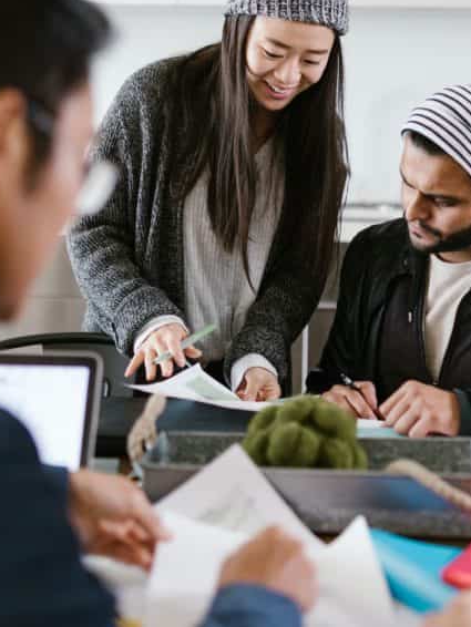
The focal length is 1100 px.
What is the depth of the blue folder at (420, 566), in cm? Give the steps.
Edges: (375, 550), (460, 551)
True size ≈ 8.9 cm
Size in the image = √((460 − 375)² + (551 − 550)²) = 85 px
Distance from the camera = focal length × true size ÷ size in the image = 1100 × 8.9 ÷ 85 = 115.2 cm
